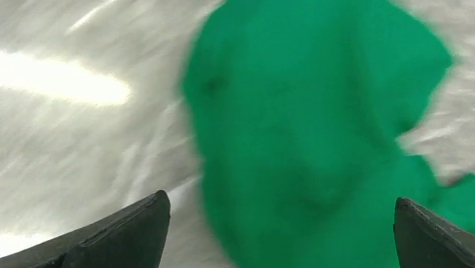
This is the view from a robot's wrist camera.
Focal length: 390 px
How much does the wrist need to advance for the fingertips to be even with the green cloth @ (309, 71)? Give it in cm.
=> approx. 14.5 centimeters
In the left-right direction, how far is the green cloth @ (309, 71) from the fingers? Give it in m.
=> right: 0.014 meters
